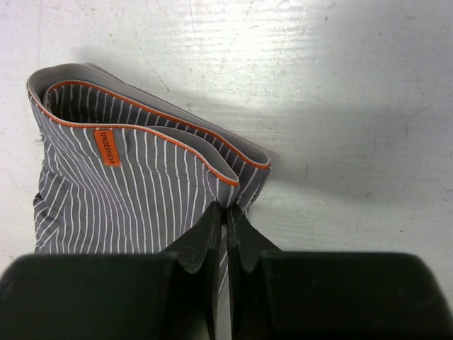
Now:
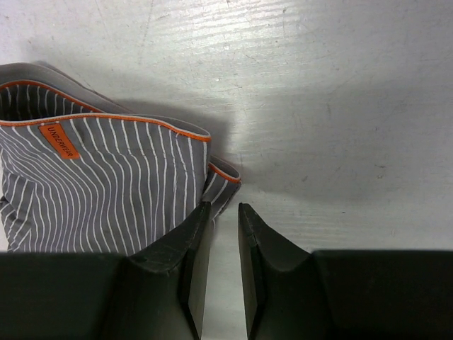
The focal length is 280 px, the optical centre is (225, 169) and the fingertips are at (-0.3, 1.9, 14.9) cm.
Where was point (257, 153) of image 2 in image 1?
[325, 165]
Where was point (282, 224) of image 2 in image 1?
[335, 237]
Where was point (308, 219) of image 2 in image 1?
[363, 234]
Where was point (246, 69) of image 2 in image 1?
[330, 84]
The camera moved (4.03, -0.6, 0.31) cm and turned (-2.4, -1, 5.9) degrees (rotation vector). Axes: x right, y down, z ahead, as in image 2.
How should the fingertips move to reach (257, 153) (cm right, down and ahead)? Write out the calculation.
In image 1: (325, 165)
Lens distortion: small
Corrected for the turn = (325, 165) rotated by (2.4, 1, -5.9) degrees = (329, 143)
Parallax in x = 329 − 257 = 72 px
Pixels from centre = 329 − 225 = 104 px
Depth = (focal length × move right − pixels from centre × move ahead) / parallax = (280 × 4.03 − 104 × 0.31) / 72 = (1128.4 − 32.24) / 72 = 1096.16 / 72 = 15.2 cm
Right of the camera = (x − centre x) × depth / focal length = (257 − 225) × 15.2 / 280 = 1.7 cm
Down from the camera = (y − centre y) × depth / focal length = (153 − 169) × 15.2 / 280 = -0.9 cm
Offset = (right, down, depth) − fingertips = (1.7, -0.9, 15.2) − (-0.3, 1.9, 14.9) = (2.0, -2.8, 0.3) cm
Between the fingers? no
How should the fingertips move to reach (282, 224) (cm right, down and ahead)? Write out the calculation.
In image 1: (335, 237)
Lens distortion: small
Corrected for the turn = (335, 237) rotated by (2.4, 1, -5.9) degrees = (346, 213)
Parallax in x = 346 − 282 = 64 px
Pixels from centre = 346 − 225 = 121 px
Depth = (focal length × move right − pixels from centre × move ahead) / parallax = (280 × 4.03 − 121 × 0.31) / 64 = (1128.4 − 37.51) / 64 = 1090.89 / 64 = 17.0 cm
Right of the camera = (x − centre x) × depth / focal length = (282 − 225) × 17.0 / 280 = 3.5 cm
Down from the camera = (y − centre y) × depth / focal length = (224 − 169) × 17.0 / 280 = 3.3 cm
Offset = (right, down, depth) − fingertips = (3.5, 3.3, 17.0) − (-0.3, 1.9, 14.9) = (3.8, 1.4, 2.1) cm
Between the fingers? no
